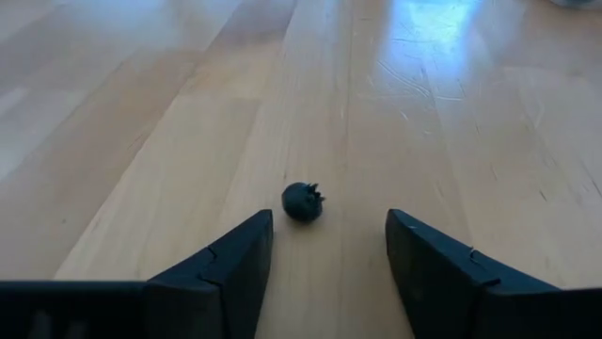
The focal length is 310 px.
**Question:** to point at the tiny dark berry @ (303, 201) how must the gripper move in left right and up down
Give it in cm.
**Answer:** Needs 1.0 cm to the left and 0.9 cm up to point at the tiny dark berry @ (303, 201).

